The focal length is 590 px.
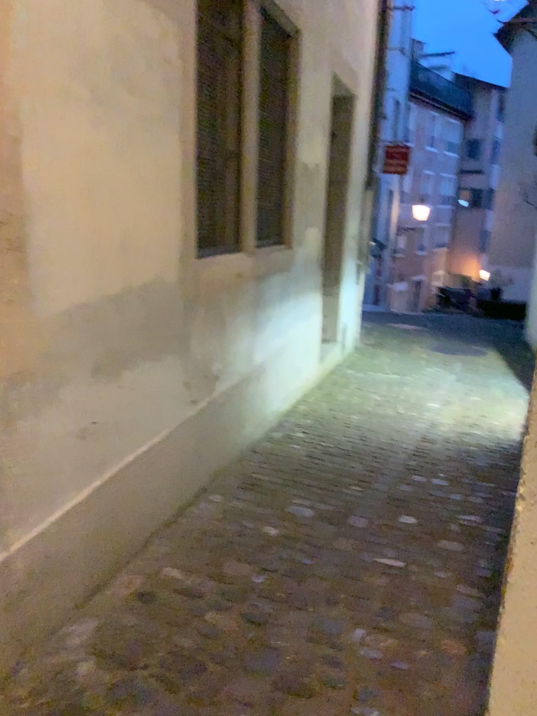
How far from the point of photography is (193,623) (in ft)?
5.90

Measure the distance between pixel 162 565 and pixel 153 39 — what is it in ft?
5.89

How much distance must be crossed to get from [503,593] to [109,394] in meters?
1.44

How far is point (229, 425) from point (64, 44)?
6.55 ft

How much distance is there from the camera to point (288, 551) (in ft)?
7.49

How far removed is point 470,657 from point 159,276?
5.25ft

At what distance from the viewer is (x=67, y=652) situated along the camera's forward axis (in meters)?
1.64

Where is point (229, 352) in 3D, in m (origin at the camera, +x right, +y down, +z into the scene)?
(-0.19, 0.01, 3.01)

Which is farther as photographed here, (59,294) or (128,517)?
(128,517)

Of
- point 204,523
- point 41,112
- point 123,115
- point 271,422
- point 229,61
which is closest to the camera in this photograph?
point 41,112

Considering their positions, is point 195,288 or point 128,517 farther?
point 195,288

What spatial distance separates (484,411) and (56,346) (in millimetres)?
3650

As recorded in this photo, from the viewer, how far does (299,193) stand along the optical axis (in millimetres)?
4125

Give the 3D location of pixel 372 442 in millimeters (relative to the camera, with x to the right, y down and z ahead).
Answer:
(640, 561, 3621)

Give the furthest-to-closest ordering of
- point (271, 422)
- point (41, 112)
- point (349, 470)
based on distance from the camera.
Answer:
point (271, 422) > point (349, 470) > point (41, 112)

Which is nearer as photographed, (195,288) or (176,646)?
(176,646)

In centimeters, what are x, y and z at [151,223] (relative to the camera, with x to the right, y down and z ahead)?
(-41, -44, 208)

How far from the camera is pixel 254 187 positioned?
3.24m

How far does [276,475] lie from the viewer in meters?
3.04

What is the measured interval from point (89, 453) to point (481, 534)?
1.63 metres

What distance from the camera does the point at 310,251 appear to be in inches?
183

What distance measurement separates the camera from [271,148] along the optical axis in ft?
11.4

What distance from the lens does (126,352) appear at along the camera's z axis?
2004mm
